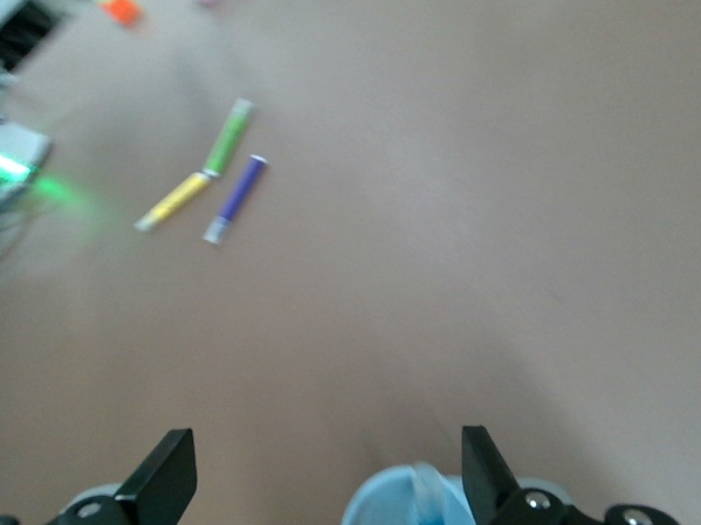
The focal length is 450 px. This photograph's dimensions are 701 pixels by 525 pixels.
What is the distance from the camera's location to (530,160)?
16.45 inches

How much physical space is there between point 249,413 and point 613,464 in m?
0.318

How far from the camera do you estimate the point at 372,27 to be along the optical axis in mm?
632

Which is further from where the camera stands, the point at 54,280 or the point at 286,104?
the point at 54,280

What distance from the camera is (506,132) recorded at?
445mm

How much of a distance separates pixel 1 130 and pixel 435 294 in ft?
3.505

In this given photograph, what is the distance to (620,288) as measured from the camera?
0.333 meters

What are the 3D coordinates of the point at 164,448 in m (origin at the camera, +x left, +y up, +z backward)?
(0.055, -0.055, -0.134)

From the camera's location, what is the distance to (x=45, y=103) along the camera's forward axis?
120.5 centimetres

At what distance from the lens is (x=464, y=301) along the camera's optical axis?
0.390 meters

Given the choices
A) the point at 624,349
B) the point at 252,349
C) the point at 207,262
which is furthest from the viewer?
the point at 207,262

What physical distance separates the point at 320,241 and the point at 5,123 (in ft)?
3.030

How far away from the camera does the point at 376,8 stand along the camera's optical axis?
648 mm

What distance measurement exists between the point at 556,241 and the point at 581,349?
93mm

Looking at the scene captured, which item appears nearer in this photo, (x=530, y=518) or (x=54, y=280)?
(x=530, y=518)

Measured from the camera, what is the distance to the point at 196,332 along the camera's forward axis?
539 millimetres

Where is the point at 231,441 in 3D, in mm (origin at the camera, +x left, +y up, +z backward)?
(118, -178, -447)

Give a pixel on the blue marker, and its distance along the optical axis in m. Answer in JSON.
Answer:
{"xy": [430, 516], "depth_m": 0.260}
